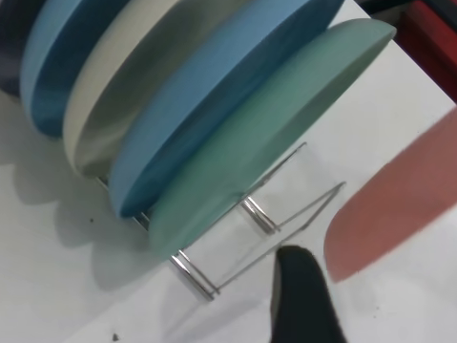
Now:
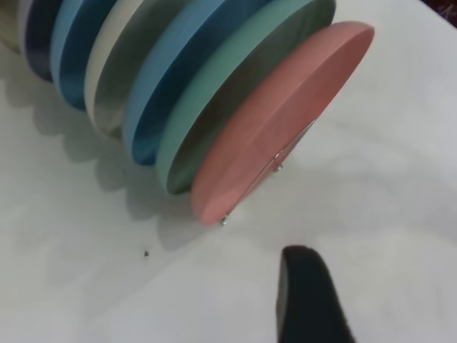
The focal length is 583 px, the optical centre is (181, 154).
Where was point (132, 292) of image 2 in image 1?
out of view
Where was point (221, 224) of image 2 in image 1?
[206, 296]
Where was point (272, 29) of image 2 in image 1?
[344, 64]
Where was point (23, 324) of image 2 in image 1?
out of view
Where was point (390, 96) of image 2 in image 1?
[384, 155]
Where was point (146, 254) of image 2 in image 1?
[113, 333]
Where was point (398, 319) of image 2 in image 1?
out of view
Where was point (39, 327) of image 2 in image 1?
out of view
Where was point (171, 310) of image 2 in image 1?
out of view
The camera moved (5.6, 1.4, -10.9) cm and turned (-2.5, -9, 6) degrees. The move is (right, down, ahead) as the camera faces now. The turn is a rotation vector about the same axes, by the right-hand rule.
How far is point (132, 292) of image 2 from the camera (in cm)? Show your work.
Same point in image 1: out of view, so can't triangulate
Depth by eye ≈ 46.9 cm
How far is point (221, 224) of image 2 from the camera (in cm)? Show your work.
Same point in image 1: (206, 296)
Lens distortion: small
Without the rotation = (206, 296) rotated by (2.5, 9, -6) degrees = (312, 264)
Shift in x = 312 - 221 = 91 px
Pixels from centre = 312 - 181 = 131 px
Depth = (focal length * move right - pixels from centre * move ahead) / shift = (583 * 5.6 - 131 * (-10.9)) / 91 = (3264.8 - (-1427.9)) / 91 = 4692.7 / 91 = 51.6 cm
